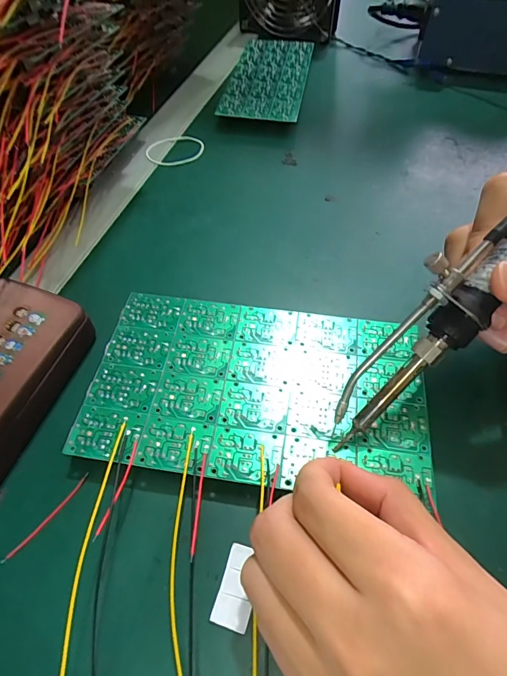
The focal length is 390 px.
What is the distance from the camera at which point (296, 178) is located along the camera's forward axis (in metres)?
0.34

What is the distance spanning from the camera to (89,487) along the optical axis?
7.51 inches

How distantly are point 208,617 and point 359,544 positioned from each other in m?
0.09

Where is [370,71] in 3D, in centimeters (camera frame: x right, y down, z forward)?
(13.3, -30.4, 44.2)

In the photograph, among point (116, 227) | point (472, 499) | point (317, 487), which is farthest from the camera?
point (116, 227)

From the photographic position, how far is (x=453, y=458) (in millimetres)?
198

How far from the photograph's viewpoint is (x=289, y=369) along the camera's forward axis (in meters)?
0.21

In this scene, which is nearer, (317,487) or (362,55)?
(317,487)

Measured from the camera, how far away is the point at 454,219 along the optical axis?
0.32 metres

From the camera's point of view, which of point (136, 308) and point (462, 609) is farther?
point (136, 308)

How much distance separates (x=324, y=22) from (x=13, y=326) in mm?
498

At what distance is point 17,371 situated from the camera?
7.57 inches

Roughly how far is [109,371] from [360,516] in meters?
0.15

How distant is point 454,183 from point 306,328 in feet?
0.70

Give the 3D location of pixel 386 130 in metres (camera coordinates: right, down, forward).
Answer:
(0.126, -0.196, 0.365)

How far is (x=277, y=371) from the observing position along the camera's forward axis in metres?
0.21

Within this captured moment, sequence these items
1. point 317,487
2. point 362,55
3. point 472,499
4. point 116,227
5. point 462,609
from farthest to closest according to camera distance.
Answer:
1. point 362,55
2. point 116,227
3. point 472,499
4. point 317,487
5. point 462,609

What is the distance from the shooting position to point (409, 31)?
0.48 metres

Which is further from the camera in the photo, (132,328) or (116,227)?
(116,227)

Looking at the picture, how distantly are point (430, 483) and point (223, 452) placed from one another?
96 mm

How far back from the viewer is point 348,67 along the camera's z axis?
1.488 feet

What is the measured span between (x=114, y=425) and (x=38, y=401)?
4.4cm

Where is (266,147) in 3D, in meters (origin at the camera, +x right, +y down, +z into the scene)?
(0.012, -0.175, 0.357)
